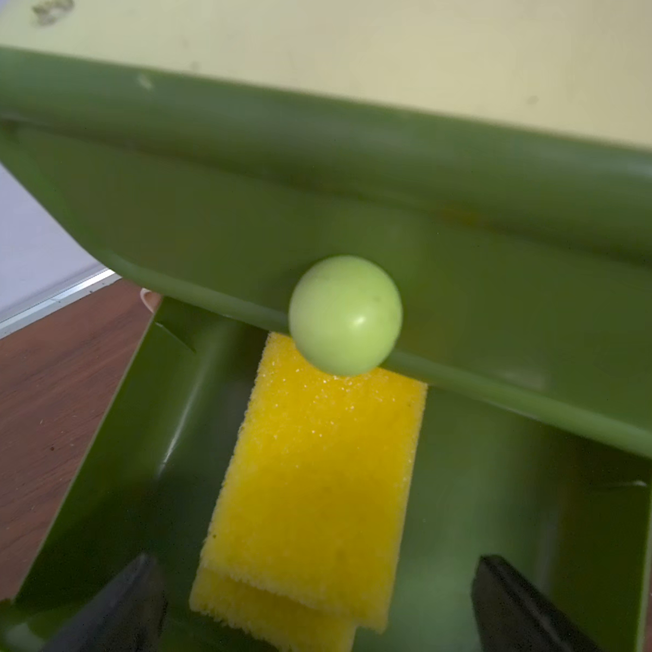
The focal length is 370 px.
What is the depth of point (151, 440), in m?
0.178
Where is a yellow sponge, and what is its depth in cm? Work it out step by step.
Pixel: (309, 514)
Opposite edges: (234, 453), (405, 506)
Apparent span = √((405 − 234)² + (506 − 453)²) = 179 px
Real span ≈ 6.4 cm
Distance = focal length × real span ÷ apparent span = 370 × 6.4 ÷ 179 = 13.2 cm
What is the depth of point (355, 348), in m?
0.071
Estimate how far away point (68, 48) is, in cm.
6.6
